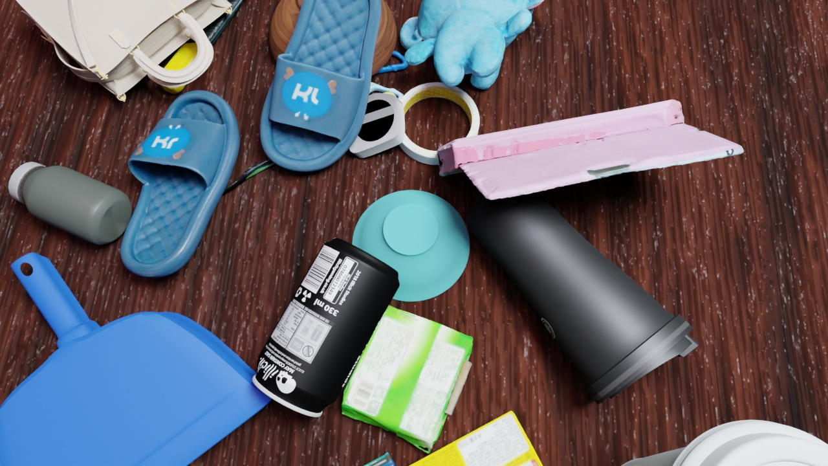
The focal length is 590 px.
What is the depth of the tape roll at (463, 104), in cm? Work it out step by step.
Edge pixels: (438, 82), (438, 164)
True span across the line of sight ≈ 9.0 cm
Span in the image = 164 - 82 = 82 px
Distance from the camera = focal length * true span / span in the image = 590 * 9.0 / 82 = 64.8 cm
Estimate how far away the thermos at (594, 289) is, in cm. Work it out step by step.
Edge pixels: (484, 200), (622, 390)
True span across the line of sight ≈ 22.0 cm
Span in the image = sqrt((622 - 484)^2 + (390 - 200)^2) = 235 px
Distance from the camera = focal length * true span / span in the image = 590 * 22.0 / 235 = 55.2 cm
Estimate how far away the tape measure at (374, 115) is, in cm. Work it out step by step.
Edge pixels: (377, 92), (377, 154)
True span across the line of sight ≈ 6.7 cm
Span in the image = 154 - 92 = 62 px
Distance from the camera = focal length * true span / span in the image = 590 * 6.7 / 62 = 63.8 cm
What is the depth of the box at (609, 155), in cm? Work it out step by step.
Edge pixels: (440, 174), (694, 128)
True span across the line of sight ≈ 24.3 cm
Span in the image = sqrt((694 - 440)^2 + (174 - 128)^2) = 258 px
Distance from the camera = focal length * true span / span in the image = 590 * 24.3 / 258 = 55.6 cm
